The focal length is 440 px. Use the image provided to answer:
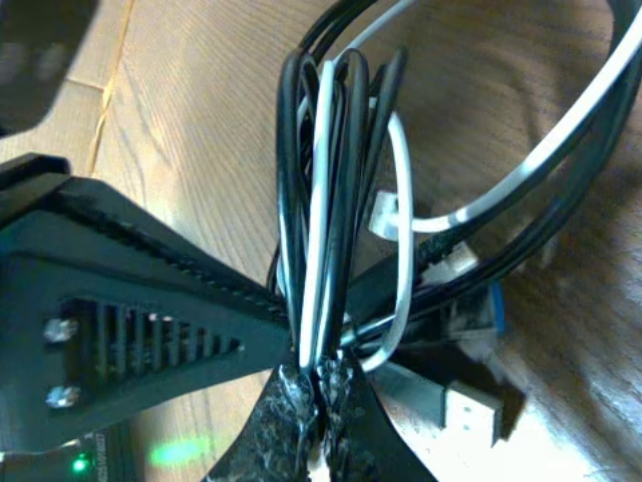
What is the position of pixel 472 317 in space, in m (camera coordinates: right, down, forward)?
(0.035, 0.018, 0.100)

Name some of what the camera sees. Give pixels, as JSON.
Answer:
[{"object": "coiled cables", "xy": [332, 201]}]

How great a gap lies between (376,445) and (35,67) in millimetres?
111

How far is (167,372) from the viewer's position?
0.399ft

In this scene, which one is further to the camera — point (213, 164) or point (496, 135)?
point (213, 164)

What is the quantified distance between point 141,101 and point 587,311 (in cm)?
50.0

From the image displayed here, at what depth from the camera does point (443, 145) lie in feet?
0.426

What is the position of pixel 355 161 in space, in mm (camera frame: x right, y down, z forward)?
(6, -15, 83)

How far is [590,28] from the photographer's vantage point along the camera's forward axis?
0.100 meters

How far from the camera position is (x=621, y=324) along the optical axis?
0.088m

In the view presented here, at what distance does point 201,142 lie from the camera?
11.89 inches

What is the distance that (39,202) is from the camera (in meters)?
0.113

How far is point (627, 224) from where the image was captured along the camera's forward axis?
0.292ft

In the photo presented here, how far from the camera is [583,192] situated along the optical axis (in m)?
0.091

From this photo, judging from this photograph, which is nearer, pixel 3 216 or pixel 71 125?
pixel 3 216

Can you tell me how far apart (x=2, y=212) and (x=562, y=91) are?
139 mm

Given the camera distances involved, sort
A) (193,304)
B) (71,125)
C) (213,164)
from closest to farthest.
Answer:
(193,304), (213,164), (71,125)
